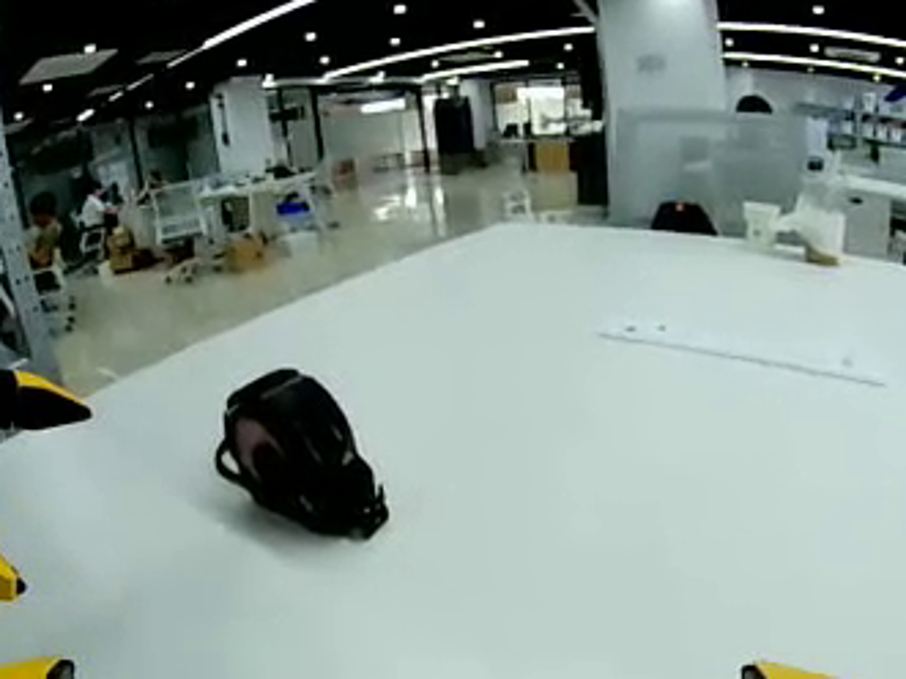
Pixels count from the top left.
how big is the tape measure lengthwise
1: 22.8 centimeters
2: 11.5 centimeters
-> 2
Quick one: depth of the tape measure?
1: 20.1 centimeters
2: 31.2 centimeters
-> 2
